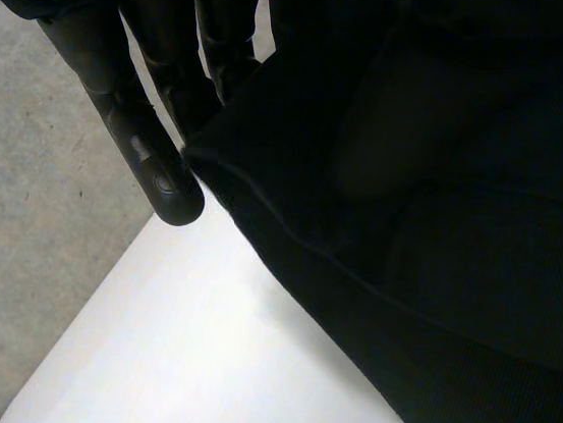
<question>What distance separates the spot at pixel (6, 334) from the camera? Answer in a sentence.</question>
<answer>It's 21.9 inches away.</answer>
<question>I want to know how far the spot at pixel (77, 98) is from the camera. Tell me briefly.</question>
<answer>About 21.4 inches from the camera.</answer>
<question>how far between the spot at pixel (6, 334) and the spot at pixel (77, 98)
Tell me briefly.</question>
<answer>13.6 inches or so.</answer>
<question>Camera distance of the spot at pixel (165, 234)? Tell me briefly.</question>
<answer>Looks like 21.0 inches.</answer>
